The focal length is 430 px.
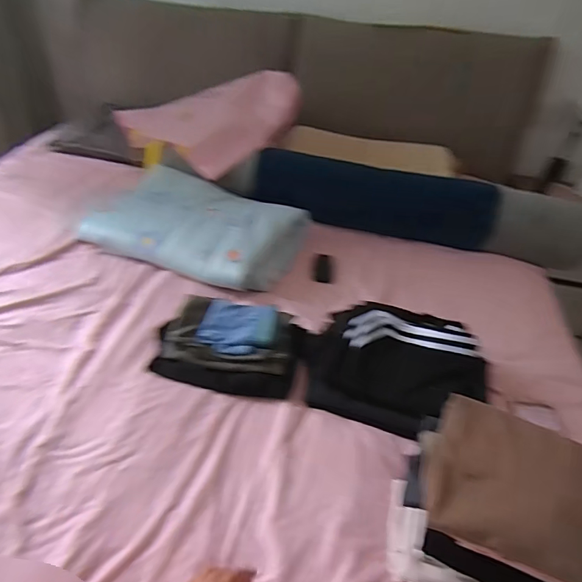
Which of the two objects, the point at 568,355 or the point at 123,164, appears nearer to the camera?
the point at 568,355

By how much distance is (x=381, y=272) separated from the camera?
122.4cm

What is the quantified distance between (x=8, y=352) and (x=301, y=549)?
0.667 m

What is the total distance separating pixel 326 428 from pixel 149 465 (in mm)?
312

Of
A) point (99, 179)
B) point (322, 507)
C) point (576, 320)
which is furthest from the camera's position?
point (576, 320)

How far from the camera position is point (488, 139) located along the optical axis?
1.836 meters

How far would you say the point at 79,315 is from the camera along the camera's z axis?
35.75 inches

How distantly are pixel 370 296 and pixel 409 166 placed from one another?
0.686 metres

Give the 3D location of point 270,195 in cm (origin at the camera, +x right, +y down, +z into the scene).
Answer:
(-7.2, -29.0, 141.3)

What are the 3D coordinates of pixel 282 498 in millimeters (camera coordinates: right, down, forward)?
(-15, 318, 631)

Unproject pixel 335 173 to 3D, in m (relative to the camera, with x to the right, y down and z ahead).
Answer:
(0.134, -0.368, 1.475)

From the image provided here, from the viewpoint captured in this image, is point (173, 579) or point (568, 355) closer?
point (173, 579)

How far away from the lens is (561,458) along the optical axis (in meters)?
0.537

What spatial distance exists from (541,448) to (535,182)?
1.595 meters

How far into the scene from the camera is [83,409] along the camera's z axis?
70.4 cm

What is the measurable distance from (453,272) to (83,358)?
3.175ft

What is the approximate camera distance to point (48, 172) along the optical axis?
1427 mm

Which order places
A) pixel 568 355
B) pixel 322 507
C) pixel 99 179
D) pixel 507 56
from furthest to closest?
1. pixel 507 56
2. pixel 99 179
3. pixel 568 355
4. pixel 322 507

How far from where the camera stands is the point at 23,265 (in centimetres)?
105.9

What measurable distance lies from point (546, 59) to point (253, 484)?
5.758 feet

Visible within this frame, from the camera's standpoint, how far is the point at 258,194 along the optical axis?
1390mm

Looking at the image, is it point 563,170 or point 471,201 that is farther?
point 563,170

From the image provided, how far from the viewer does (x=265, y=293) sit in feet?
3.418
